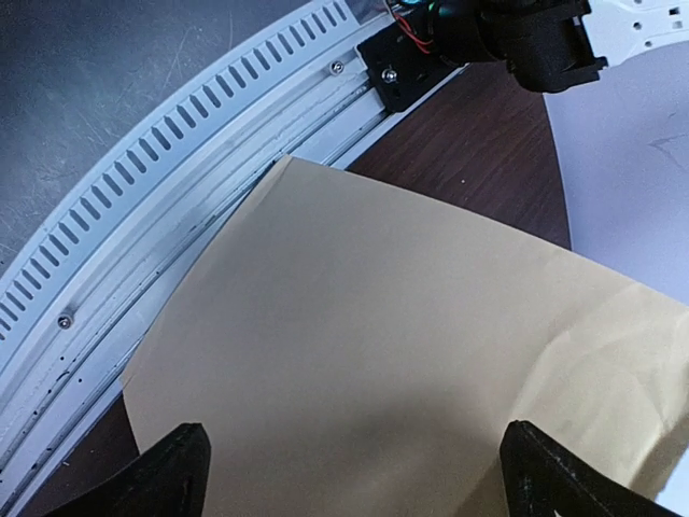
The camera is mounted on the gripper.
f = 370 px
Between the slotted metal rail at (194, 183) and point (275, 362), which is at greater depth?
The slotted metal rail at (194, 183).

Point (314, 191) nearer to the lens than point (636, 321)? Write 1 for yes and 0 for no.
0

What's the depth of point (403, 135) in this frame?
Approximately 314 mm.

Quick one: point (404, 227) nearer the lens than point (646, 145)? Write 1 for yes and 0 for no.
1

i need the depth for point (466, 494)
Approximately 89 mm.

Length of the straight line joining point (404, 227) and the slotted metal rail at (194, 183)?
Approximately 152 mm.

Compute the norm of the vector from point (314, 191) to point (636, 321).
Approximately 176 mm.

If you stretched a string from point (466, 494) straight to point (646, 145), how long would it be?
Approximately 549 mm.

